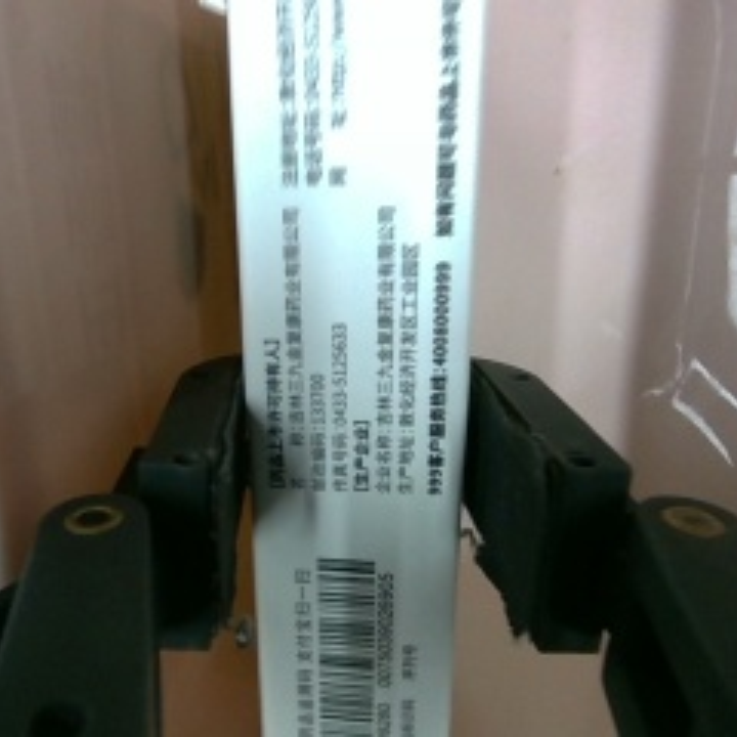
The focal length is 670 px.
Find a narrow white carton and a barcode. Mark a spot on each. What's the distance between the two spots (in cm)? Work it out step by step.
Narrow white carton: at (354, 69), depth: about 6.5 cm
Barcode: at (345, 575), depth: about 8.2 cm
Offset in the image plane: about 5.5 cm
Depth offset = 8.2 - 6.5 = 1.7 cm
Distance = sqrt(offset in the image plane^2 + depth offset^2) = sqrt(5.5^2 + 1.7^2) = 5.8 cm
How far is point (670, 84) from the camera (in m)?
0.150
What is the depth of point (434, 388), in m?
0.074
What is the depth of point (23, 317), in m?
0.065
